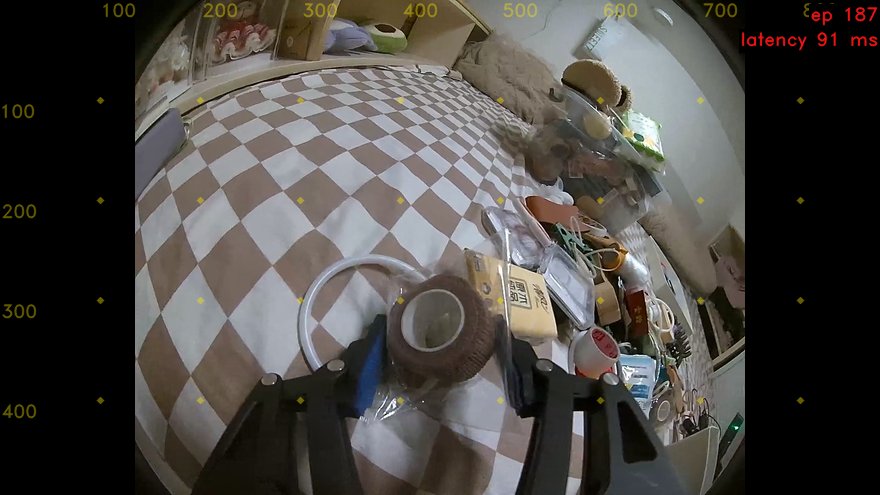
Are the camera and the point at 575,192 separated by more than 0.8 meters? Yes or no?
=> No
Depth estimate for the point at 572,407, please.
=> 0.052 meters
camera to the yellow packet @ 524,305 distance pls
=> 0.140 meters
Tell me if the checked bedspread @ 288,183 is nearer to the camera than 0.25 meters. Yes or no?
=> Yes
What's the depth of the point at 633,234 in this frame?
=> 0.604 meters
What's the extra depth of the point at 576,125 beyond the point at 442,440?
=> 0.237 meters
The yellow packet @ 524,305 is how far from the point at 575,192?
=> 0.428 meters
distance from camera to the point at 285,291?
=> 0.099 meters
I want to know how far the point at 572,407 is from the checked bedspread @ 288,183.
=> 0.194 meters
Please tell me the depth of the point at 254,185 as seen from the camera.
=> 0.118 meters
